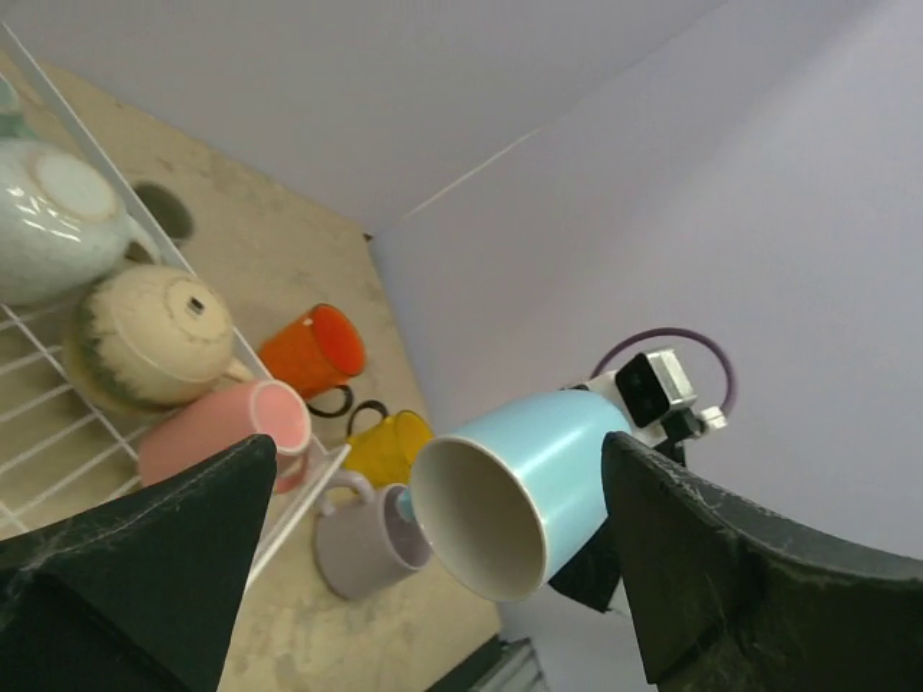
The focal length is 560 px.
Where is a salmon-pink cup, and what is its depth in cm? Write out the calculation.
Position in the image: (264, 407)
Edges: (151, 429), (309, 436)
Span in the image = √((309 − 151)² + (436 − 429)²) = 158 px
Actual span ≈ 11.2 cm
Distance from the camera = focal length × actual span / span in the image = 560 × 11.2 / 158 = 39.7 cm
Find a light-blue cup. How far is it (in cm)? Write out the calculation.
Position in the image: (508, 500)
Edges: (440, 559), (601, 398)
Span in the image = √((601 − 440)² + (559 − 398)²) = 228 px
Actual span ≈ 11.8 cm
Distance from the camera = focal length × actual span / span in the image = 560 × 11.8 / 228 = 29.0 cm
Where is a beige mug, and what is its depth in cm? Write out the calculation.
Position in the image: (149, 338)
Edges: (121, 273), (172, 407)
Span in the image = √((172 − 121)² + (407 − 273)²) = 143 px
Actual span ≈ 9.5 cm
Distance from the camera = focal length × actual span / span in the image = 560 × 9.5 / 143 = 37.2 cm
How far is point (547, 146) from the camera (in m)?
0.939
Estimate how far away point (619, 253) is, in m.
0.856
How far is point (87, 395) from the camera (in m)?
0.376
